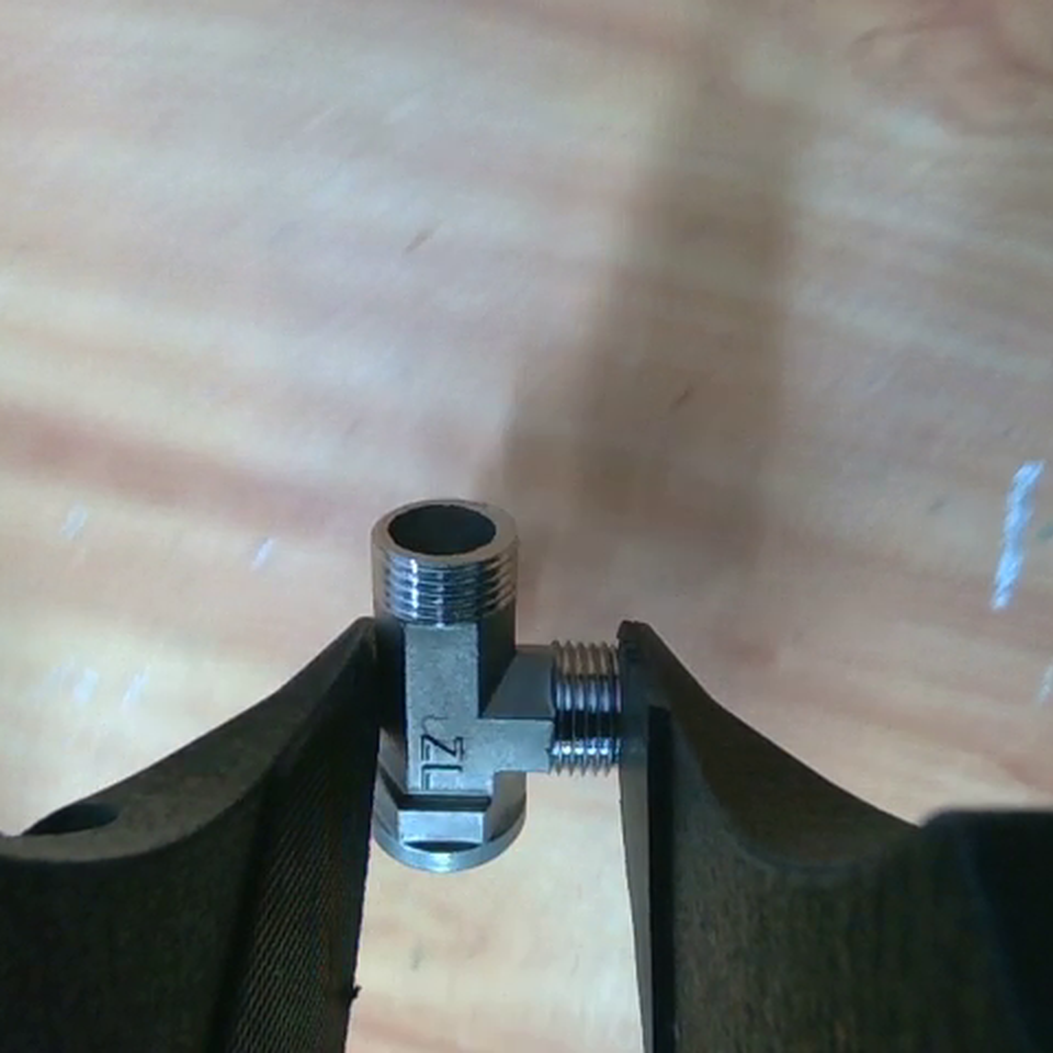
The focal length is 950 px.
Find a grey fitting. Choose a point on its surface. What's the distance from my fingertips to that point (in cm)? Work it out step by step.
Where the fingertips would meet: pixel (506, 645), depth ≈ 14.9 cm
Grey fitting: pixel (510, 707), depth ≈ 13.1 cm
Ahead = object depth − fingertip depth = 13.1 − 14.9 = -1.8 cm
Right of the fingertips ≈ 0.1 cm
Down from the fingertips ≈ 0.6 cm
Straight-line distance = √(ahead² + right² + down²) = √((-1.8)² + 0.1² + 0.6²) = 1.9 cm
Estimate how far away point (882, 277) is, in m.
0.139
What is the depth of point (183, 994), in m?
0.061
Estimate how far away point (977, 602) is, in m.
0.160
